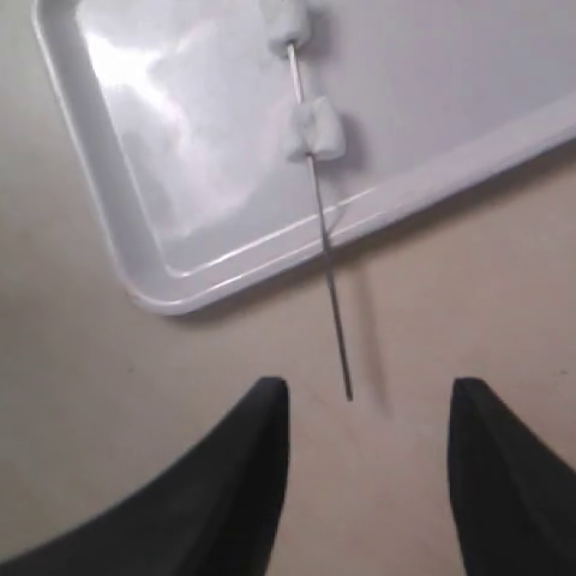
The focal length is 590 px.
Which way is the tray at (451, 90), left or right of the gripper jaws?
right
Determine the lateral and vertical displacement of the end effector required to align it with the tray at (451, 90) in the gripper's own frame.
right 0.035 m, then up 0.053 m
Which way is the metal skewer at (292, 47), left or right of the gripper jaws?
left
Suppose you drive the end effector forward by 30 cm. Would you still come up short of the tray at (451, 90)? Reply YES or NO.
NO
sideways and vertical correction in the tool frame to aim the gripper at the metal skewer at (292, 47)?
left 0.035 m, then up 0.070 m
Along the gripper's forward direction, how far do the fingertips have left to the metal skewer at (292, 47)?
~0.187 m
